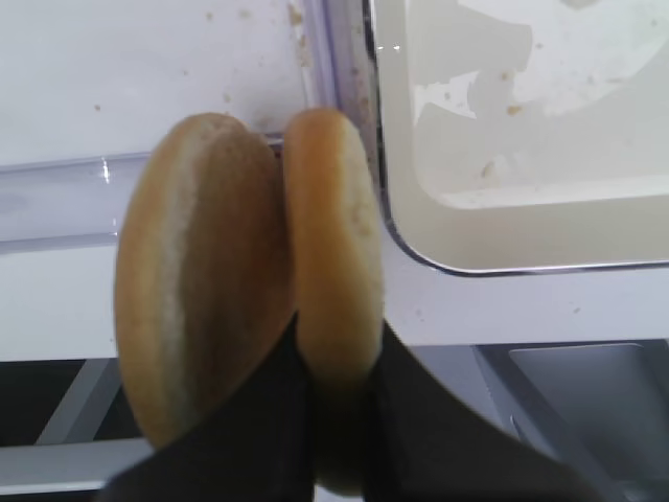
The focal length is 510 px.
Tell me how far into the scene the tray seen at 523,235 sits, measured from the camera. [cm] ~17.0 cm
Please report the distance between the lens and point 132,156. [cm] ~17.7 cm
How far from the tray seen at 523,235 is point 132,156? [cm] ~13.5 cm
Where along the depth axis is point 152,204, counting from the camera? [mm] ~101 mm
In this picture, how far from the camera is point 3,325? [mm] ~230 mm
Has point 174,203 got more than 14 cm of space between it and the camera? No
